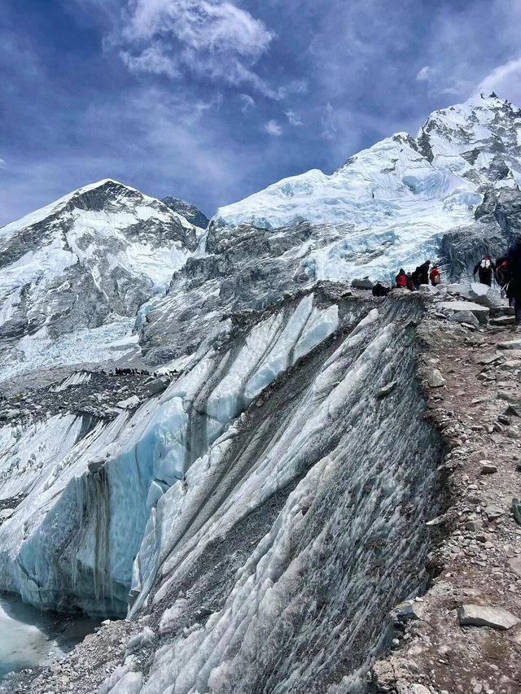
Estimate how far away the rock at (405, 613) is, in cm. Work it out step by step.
Edges: (391, 612), (420, 612)
Real span ≈ 24.2 cm
Apparent span = 420 - 391 = 29 px
Focal length ≈ 490 px
Distance = focal length · real span / apparent span = 490 · 24.2 / 29 = 408.9 cm
